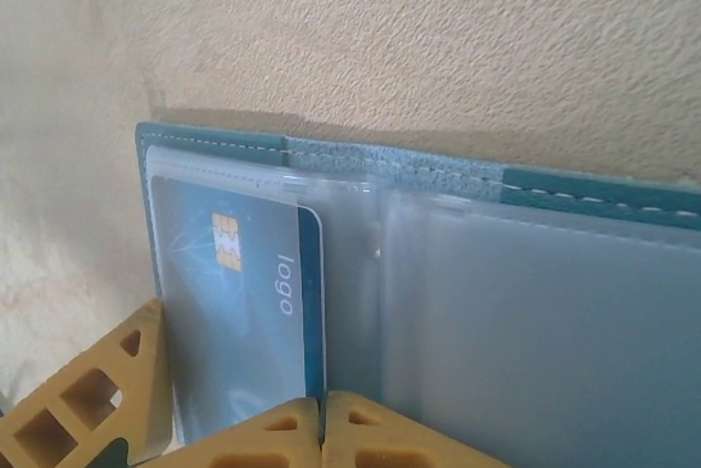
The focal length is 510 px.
would the dark blue plastic credit card at (x=242, y=305) travel farther from the camera or closer to it on its way to the flat teal-blue card holder at (x=582, y=184)?
closer
Is the dark blue plastic credit card at (x=242, y=305) positioned more than 4cm off the gripper's forward line of sight?
no
To reach the flat teal-blue card holder at (x=582, y=184), which way would the dark blue plastic credit card at (x=242, y=305) need to slide across the image, right or left?
right
